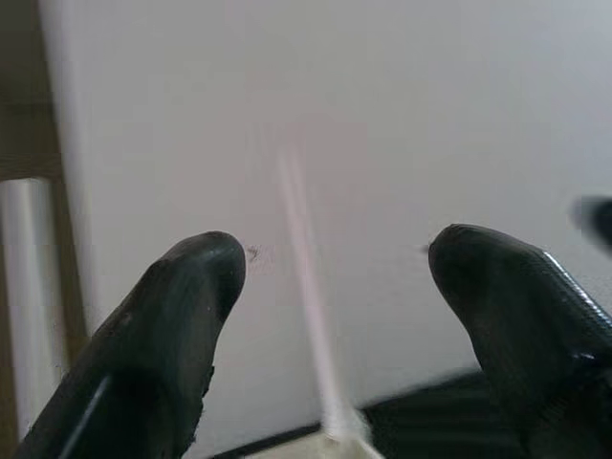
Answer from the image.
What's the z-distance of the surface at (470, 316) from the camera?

approx. 8.6 centimetres

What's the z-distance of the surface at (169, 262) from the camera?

approx. 7.3 centimetres

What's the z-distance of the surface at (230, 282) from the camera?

approx. 9.0 centimetres

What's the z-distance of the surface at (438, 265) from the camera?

approx. 9.9 centimetres

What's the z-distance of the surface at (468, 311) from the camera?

approx. 8.7 centimetres

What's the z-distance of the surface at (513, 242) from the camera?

approx. 7.8 centimetres

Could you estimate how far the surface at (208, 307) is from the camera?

approx. 7.6 centimetres

